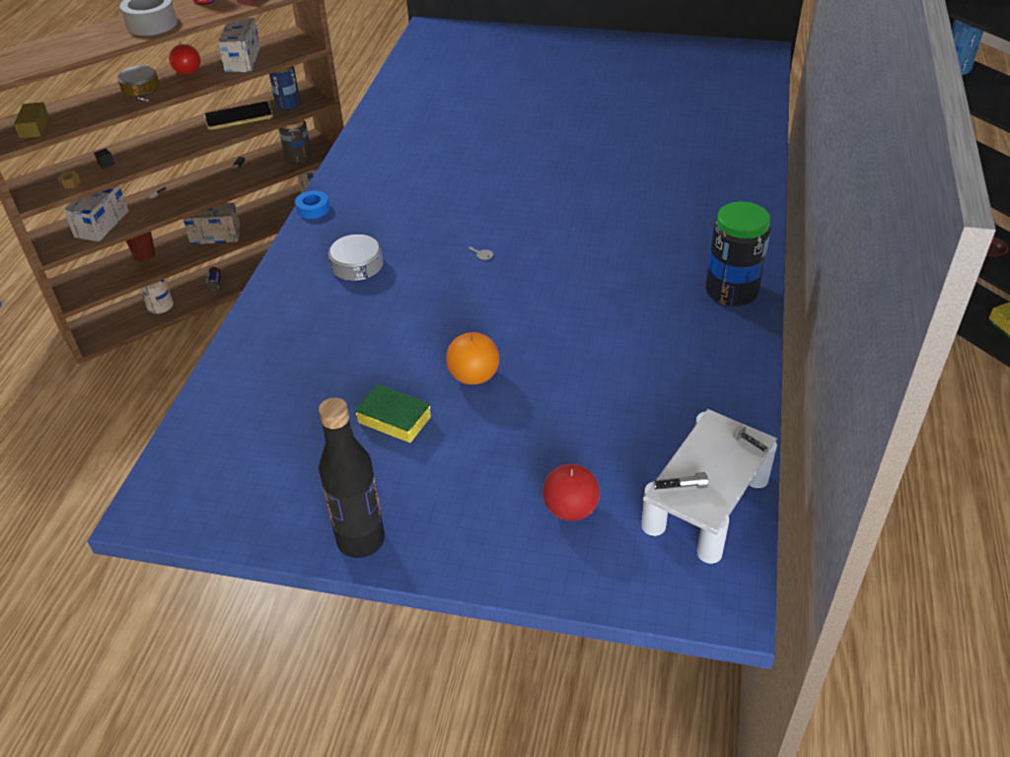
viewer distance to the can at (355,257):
1.59 m
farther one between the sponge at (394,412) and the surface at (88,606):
the surface at (88,606)
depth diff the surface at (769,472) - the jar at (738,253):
-0.19 m
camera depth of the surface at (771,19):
2.12 m
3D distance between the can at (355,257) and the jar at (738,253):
0.59 m
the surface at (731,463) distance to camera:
1.22 m
